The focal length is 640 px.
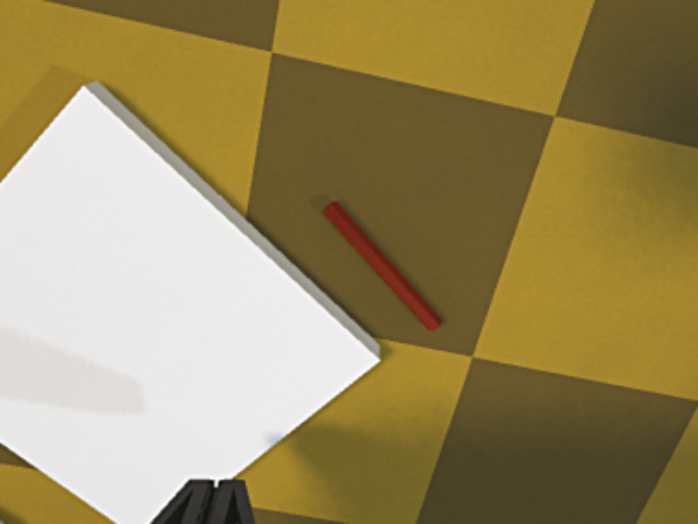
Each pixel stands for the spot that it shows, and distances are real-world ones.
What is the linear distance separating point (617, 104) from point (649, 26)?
13 millimetres

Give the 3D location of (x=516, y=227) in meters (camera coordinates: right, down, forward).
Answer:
(0.031, -0.006, 0.121)

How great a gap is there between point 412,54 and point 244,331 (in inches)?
2.33

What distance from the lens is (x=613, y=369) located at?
13.3 centimetres

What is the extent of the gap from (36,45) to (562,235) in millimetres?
99

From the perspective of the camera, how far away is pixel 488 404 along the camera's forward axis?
5.37 inches

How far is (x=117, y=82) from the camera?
0.111m

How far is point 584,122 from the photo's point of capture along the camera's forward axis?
0.113 m

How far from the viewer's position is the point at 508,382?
13.4 centimetres

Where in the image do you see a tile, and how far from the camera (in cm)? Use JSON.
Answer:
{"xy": [120, 320], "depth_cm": 12.3}

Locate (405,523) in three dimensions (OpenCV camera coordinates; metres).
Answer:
(0.013, 0.062, 0.150)

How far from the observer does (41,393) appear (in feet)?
0.426

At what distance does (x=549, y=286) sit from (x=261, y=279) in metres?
0.056

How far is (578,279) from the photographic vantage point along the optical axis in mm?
125

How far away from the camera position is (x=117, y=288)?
4.73 inches
